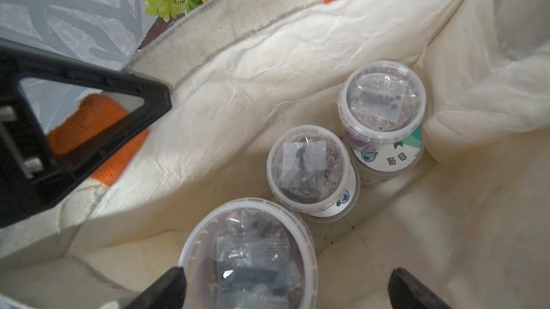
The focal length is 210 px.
### How far is the orange strap located at (98, 114) beyond where the jaws currently end, along the gripper axis? Round it. Write numbers in words.
Four centimetres.

### How far is the canvas bag located at (295, 46) beyond where the jaws currently end, along the gripper axis? Round it. Write numbers in words.
Ten centimetres.

### left shift needed to align gripper with the orange strap located at (98, 114)? Write 1 for yes and 0 for no.
1

